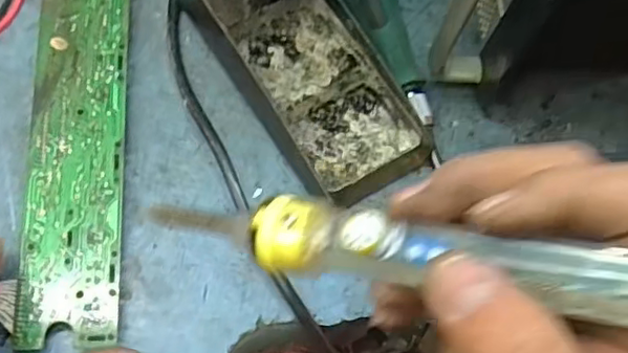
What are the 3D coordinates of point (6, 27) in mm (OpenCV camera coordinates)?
(-180, -88, 377)

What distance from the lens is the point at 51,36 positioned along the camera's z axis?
1.195 ft

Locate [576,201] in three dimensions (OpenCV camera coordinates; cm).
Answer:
(6.8, 0.7, 17.8)

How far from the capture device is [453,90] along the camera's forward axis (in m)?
0.39

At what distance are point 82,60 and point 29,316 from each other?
14.5 centimetres

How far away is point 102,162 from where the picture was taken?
338 mm

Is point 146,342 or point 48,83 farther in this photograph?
point 48,83

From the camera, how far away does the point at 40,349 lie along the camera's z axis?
30.2 centimetres

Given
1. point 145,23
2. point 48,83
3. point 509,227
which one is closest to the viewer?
point 509,227

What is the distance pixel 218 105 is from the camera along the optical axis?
1.224 feet

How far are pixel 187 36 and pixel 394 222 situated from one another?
234 millimetres

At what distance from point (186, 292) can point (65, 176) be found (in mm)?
88

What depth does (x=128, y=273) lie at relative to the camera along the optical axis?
32.7cm

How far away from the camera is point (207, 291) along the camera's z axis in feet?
1.08

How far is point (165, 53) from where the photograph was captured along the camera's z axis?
382mm

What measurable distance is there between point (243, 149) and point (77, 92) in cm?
9.6

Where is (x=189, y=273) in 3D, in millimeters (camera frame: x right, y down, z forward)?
(-64, 50, 330)

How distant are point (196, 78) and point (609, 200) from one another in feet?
0.84

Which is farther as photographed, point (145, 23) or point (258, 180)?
point (145, 23)

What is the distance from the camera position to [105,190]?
33.2 centimetres

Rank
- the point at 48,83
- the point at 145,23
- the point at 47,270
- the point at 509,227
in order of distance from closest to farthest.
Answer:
1. the point at 509,227
2. the point at 47,270
3. the point at 48,83
4. the point at 145,23

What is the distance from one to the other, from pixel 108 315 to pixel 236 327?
0.206 feet
